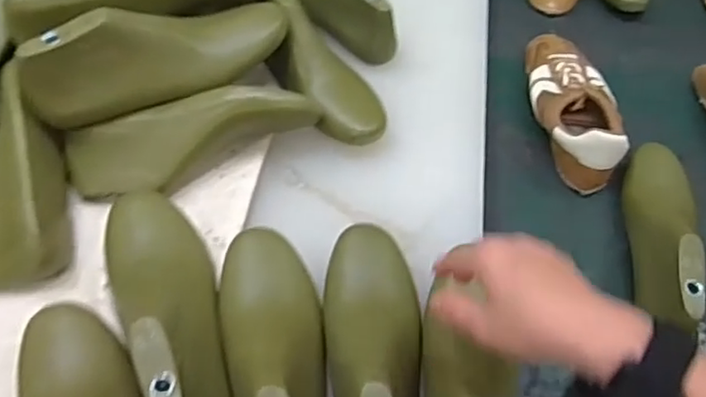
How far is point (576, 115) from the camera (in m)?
0.716
